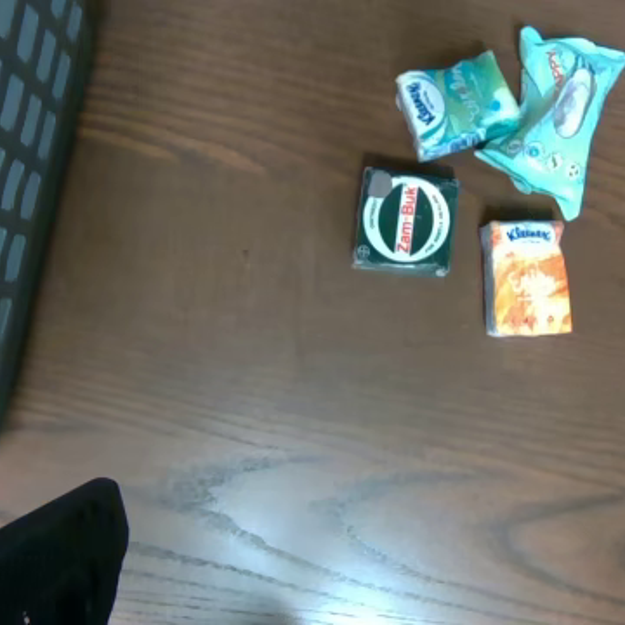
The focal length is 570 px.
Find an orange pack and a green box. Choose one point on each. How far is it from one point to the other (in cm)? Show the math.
Orange pack: pixel (525, 268), depth ≈ 35.7 cm
Green box: pixel (410, 200), depth ≈ 36.2 cm
Difference in the image plane ≈ 8.4 cm
Depth difference = 36.2 - 35.7 = 0.5 cm
Distance = √(difference in the image plane² + depth difference²) = √(8.4² + 0.5²) = 8.4 cm
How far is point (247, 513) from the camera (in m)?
0.364
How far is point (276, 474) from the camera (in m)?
0.367
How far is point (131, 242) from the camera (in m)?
0.368
